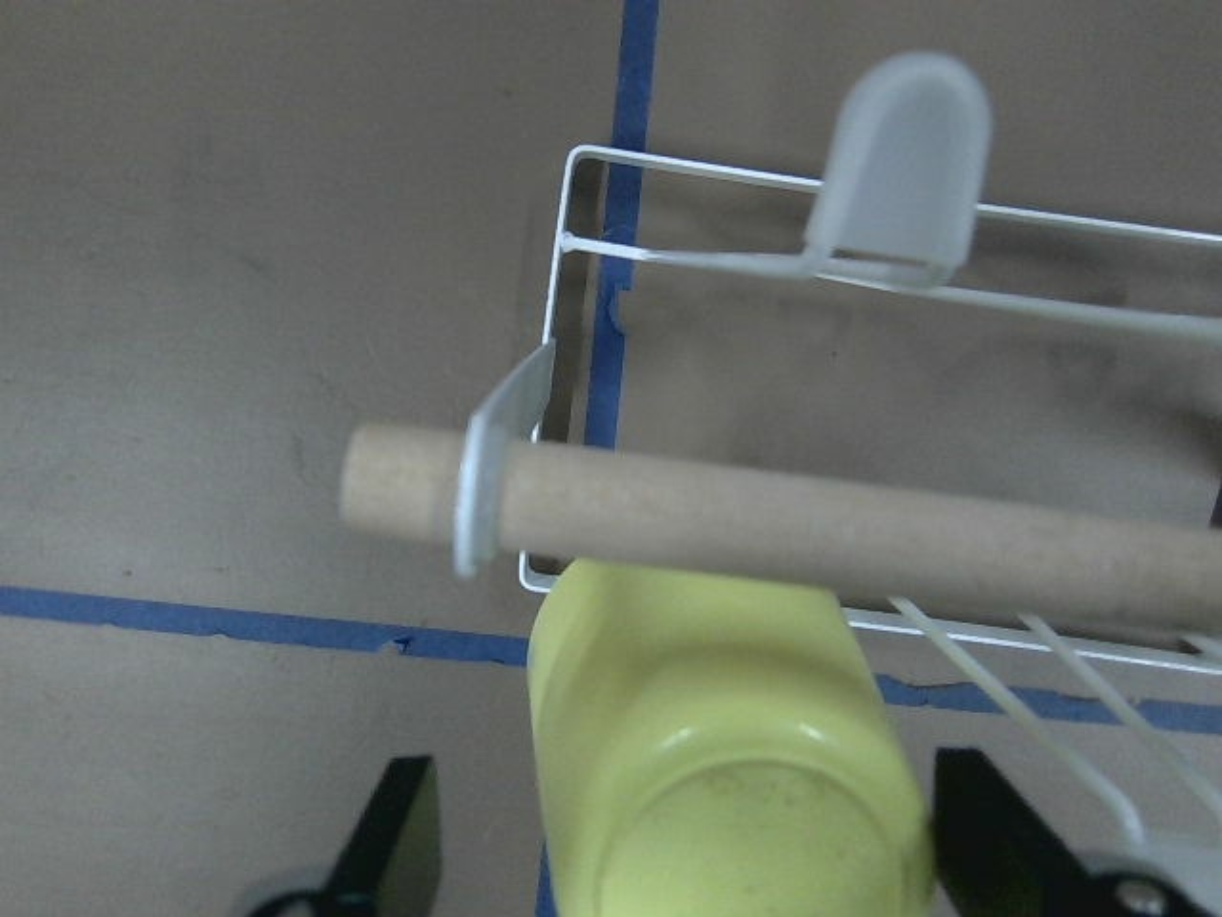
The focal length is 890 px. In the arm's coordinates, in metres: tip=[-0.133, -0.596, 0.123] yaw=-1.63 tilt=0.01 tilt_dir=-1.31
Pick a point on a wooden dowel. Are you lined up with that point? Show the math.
Wooden dowel: pixel (995, 558)
Where the gripper would land: (680, 778)
Error right in the picture ≈ 0.033 m
Error up in the picture ≈ 0.051 m
Picture right, in the arm's axes = (cos(yaw), sin(yaw)) = (cos(-1.63), sin(-1.63)) = (-0.059, -0.998)
Picture up, in the arm's axes = (-sin(yaw), cos(yaw)) = (0.998, -0.059)
Move = error right · picture right + error up · picture up = 0.033 · (-0.059, -0.998) + 0.051 · (0.998, -0.059) = (0.049, -0.036) m
Target = tip + move = (-0.133, -0.596) + (0.049, -0.036) = (-0.084, -0.632) m
Distance to move = √(0.049² + (-0.036)²) = 0.061 m
Lined up (within 0.02 m)? 0.061 ≥ 0.02, so no
